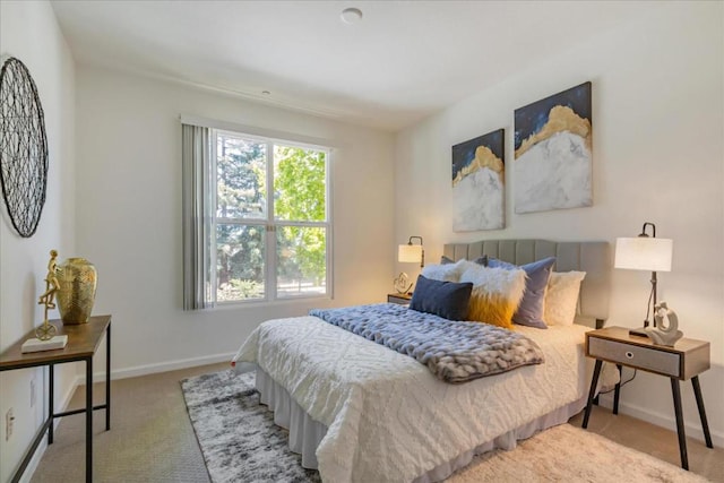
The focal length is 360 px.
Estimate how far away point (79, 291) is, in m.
2.119
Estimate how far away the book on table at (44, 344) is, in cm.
158.0
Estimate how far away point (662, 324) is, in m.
1.992
